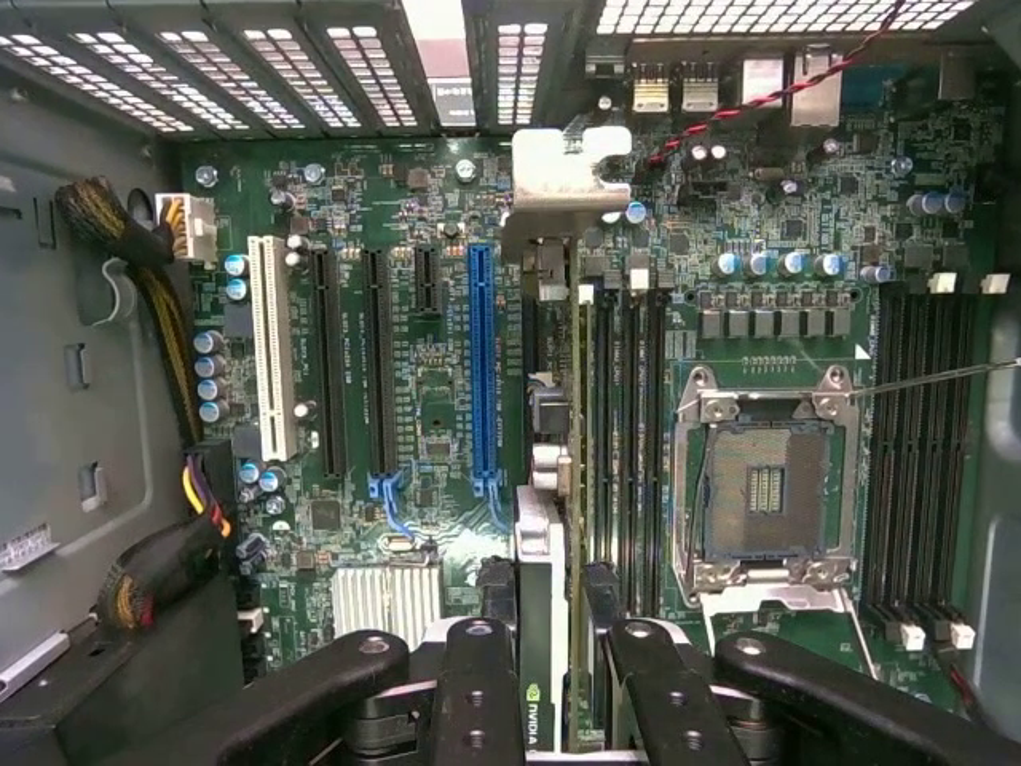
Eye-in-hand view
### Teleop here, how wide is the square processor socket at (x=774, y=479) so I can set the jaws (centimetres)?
7.8 centimetres

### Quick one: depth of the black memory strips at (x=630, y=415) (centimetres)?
25.6 centimetres

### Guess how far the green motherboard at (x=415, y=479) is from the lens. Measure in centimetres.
25.9 centimetres

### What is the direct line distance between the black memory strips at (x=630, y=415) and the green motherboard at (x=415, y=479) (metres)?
0.092 metres

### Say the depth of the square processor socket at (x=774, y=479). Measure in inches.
10.3 inches

